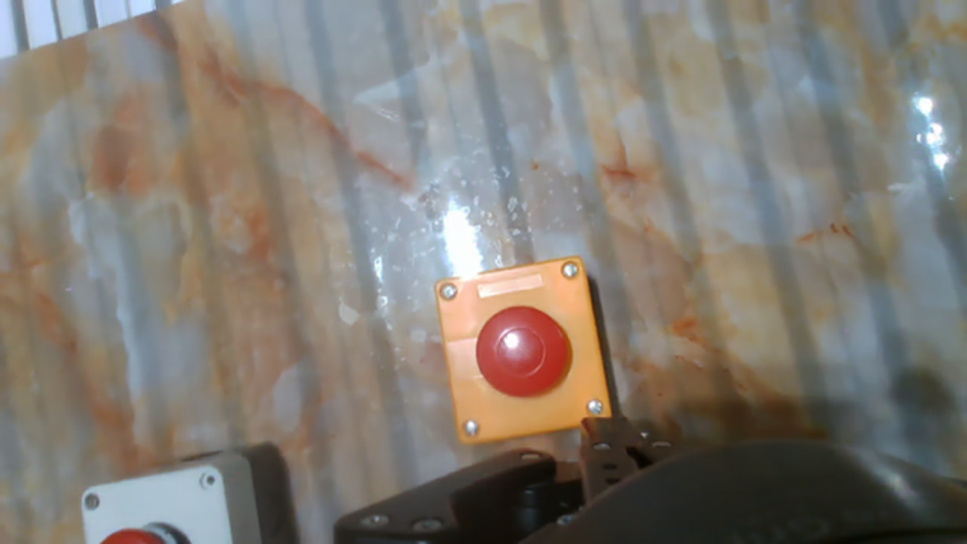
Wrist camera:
What width must the gripper clear to close on the orange box at (523, 352)? I need it in millimetres. 70
How far is the grey-white box at (173, 506) from me, looking through this camera? I need it in millimetres. 321
Distance of the grey-white box at (173, 506) relative to the orange box at (523, 352)? I need it in millimetres. 181
